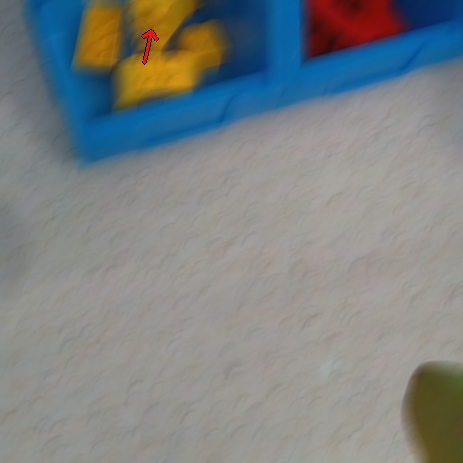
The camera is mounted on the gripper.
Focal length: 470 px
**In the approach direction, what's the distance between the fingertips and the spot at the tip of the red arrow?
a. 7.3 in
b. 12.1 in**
b.

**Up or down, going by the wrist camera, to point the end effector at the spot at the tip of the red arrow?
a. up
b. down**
a.

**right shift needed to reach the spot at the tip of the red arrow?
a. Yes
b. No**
b.

